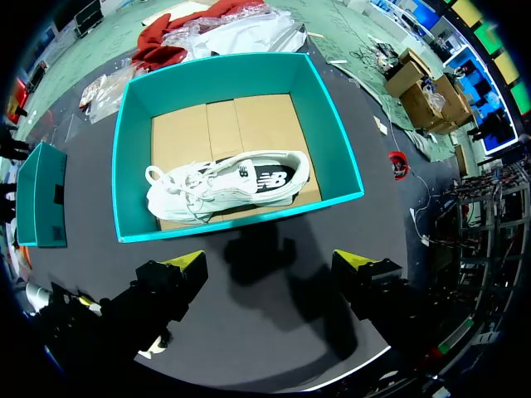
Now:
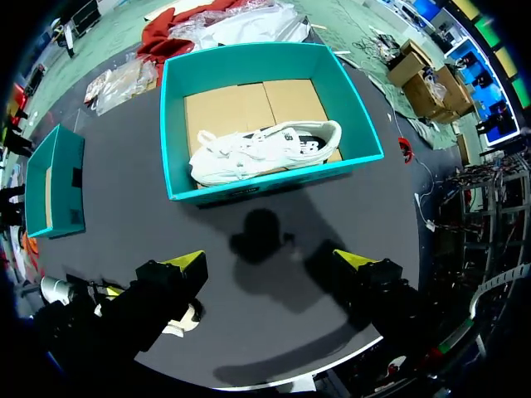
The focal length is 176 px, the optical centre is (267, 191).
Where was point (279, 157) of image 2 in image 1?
[229, 198]
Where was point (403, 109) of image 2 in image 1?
[400, 120]
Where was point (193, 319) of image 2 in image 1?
[160, 346]
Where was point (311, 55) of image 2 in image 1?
[289, 68]
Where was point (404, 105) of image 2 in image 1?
[401, 116]
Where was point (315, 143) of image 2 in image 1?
[283, 175]
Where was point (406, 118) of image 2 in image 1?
[403, 129]
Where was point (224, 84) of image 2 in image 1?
[191, 103]
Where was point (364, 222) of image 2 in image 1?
hidden
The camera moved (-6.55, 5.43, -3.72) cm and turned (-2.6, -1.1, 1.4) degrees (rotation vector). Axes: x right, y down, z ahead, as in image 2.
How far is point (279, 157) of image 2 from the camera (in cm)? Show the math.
Same point in image 1: (229, 198)
Lens distortion: small
Without the rotation = (229, 198) rotated by (2.6, 1.1, -1.4) degrees = (233, 191)
Disparity in x = 233 - 279 = -46 px
Pixels from centre = 233 - 267 = -34 px
Depth = (focal length * move right - pixels from centre * move ahead) / disparity = (176 * (-6.55) - (-34) * (-3.72)) / (-46) = (-1152.8 - 126.48) / (-46) = -1279.28 / (-46) = 27.8 cm
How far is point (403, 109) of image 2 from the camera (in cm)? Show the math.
Same point in image 1: (400, 120)
Lens distortion: too large to triangulate
Estimated depth ~ 144.8 cm
